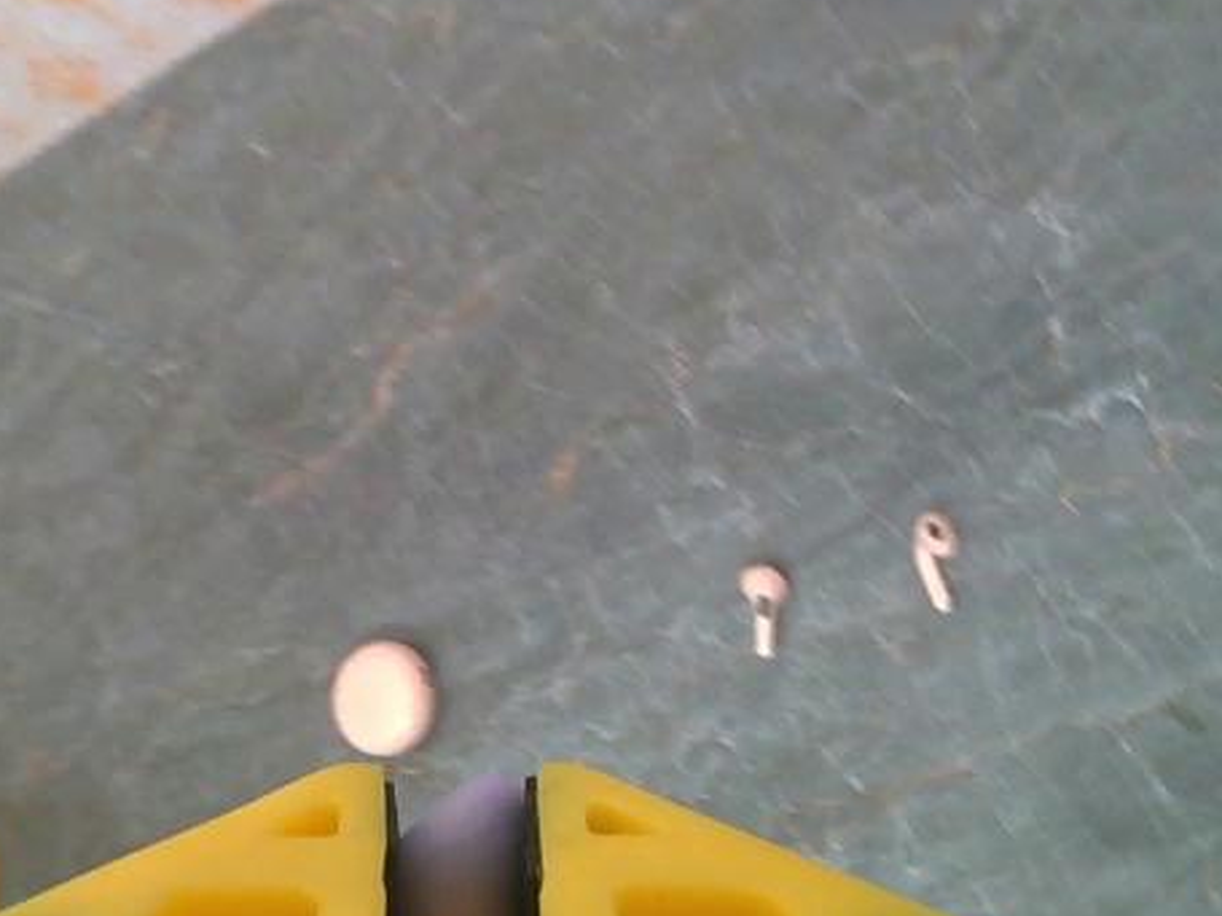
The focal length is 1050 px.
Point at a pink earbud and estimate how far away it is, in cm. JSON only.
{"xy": [761, 597], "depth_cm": 38.3}
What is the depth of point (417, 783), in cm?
46.1
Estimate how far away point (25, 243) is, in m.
0.748
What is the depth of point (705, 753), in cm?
39.3
